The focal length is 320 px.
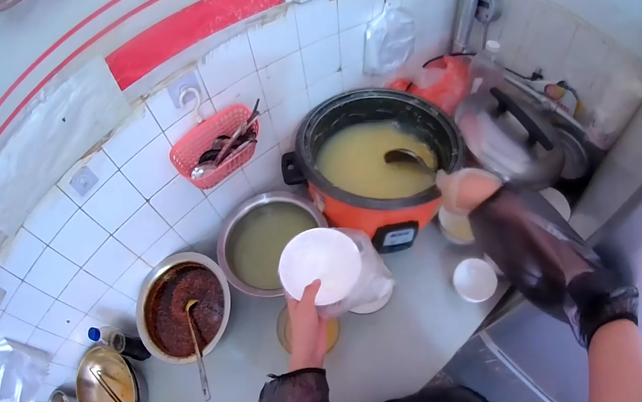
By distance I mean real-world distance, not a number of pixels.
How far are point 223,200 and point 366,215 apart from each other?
13.84 inches

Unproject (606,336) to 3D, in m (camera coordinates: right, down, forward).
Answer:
(0.283, 0.126, 0.193)

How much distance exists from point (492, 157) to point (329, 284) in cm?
56.0

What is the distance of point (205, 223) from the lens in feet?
2.470

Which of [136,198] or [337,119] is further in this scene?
[337,119]

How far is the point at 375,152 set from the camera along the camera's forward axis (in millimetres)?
765

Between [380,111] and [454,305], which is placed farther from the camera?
[380,111]

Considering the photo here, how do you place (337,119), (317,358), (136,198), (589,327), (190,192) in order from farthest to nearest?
(337,119) → (190,192) → (136,198) → (317,358) → (589,327)

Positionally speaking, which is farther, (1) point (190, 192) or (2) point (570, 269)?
(1) point (190, 192)

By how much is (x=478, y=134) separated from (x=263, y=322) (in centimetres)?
74.5

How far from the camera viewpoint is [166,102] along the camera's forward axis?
50.1 centimetres

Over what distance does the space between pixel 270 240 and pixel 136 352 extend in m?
0.491

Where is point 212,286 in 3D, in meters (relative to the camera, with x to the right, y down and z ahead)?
(-0.262, 0.191, 0.695)

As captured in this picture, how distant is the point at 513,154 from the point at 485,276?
1.086 ft

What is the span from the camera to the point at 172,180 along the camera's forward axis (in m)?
0.620

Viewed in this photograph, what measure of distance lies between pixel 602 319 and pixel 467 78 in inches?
31.55

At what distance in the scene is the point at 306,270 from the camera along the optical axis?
1.669 ft

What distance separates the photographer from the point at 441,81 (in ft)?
2.779

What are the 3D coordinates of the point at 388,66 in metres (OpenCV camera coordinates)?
(0.165, -0.364, 0.773)

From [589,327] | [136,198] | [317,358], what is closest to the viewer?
[589,327]

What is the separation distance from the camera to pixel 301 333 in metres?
0.412

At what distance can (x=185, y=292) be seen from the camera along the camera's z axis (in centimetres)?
69.1

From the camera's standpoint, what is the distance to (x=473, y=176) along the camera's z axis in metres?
0.394
